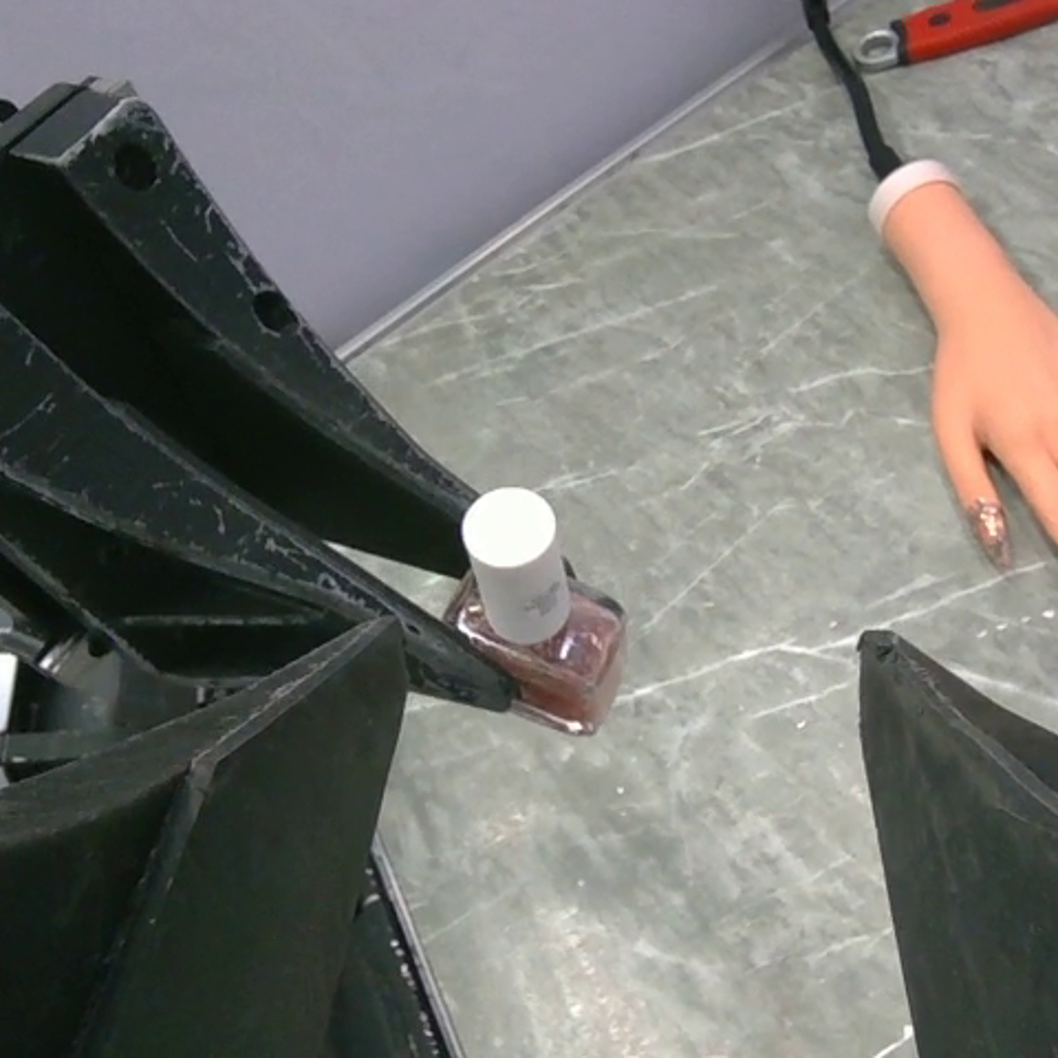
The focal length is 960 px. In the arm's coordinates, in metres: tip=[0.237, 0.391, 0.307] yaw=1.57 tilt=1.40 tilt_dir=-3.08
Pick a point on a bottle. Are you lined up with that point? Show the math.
Bottle: pixel (538, 622)
Going straight down, the gripper lands at: (888, 908)
Offset right in the picture ≈ -0.026 m
Offset up in the picture ≈ 0.016 m
Picture right, in the arm's axes = (cos(yaw), sin(yaw)) = (cos(1.57), sin(1.57)) = (0.001, 1.000)
Picture up, in the arm's axes = (-sin(yaw), cos(yaw)) = (-1.000, 0.001)
Move = offset right × picture right + offset up × picture up = -0.026 × (0.001, 1.000) + 0.016 × (-1.000, 0.001) = (-0.016, -0.026) m
Target = tip + move = (0.237, 0.391) + (-0.016, -0.026) = (0.221, 0.365) m
Length of the move = √((-0.016)² + (-0.026)²) = 0.031 m
Lined up (within 0.02 m)? 0.031 ≥ 0.02, so no
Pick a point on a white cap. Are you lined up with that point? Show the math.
White cap: pixel (512, 545)
Going straight down, the gripper lands at: (888, 908)
Offset right in the picture ≈ -0.019 m
Offset up in the picture ≈ 0.018 m
Picture right, in the arm's axes = (cos(yaw), sin(yaw)) = (cos(1.57), sin(1.57)) = (0.001, 1.000)
Picture up, in the arm's axes = (-sin(yaw), cos(yaw)) = (-1.000, 0.001)
Move = offset right × picture right + offset up × picture up = -0.019 × (0.001, 1.000) + 0.018 × (-1.000, 0.001) = (-0.018, -0.019) m
Target = tip + move = (0.237, 0.391) + (-0.018, -0.019) = (0.219, 0.372) m
Length of the move = √((-0.018)² + (-0.019)²) = 0.026 m
Lined up (within 0.02 m)? 0.026 ≥ 0.02, so no
